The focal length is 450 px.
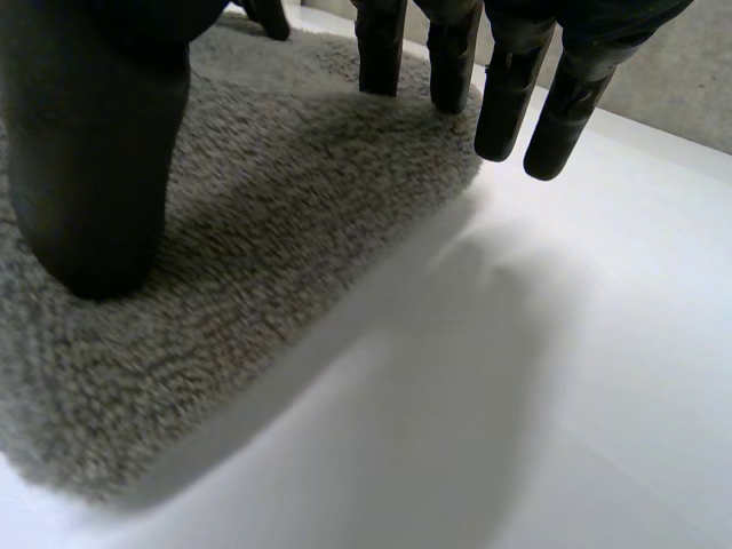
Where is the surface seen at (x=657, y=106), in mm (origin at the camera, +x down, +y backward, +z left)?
(-195, -532, -352)

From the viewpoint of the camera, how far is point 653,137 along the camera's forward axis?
488 millimetres

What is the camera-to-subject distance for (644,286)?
24.9cm

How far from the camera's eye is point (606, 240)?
0.915ft

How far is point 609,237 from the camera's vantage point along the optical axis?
11.15 inches

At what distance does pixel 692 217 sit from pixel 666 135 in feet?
0.760

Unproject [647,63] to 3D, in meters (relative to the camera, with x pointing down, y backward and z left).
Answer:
(-0.244, -0.525, -0.337)

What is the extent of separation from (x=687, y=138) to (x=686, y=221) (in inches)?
10.62

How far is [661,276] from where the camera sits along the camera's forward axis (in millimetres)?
258

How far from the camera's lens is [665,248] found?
28.5cm

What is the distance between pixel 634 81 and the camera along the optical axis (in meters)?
0.539

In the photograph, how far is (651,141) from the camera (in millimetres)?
477

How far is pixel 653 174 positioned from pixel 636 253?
0.160m
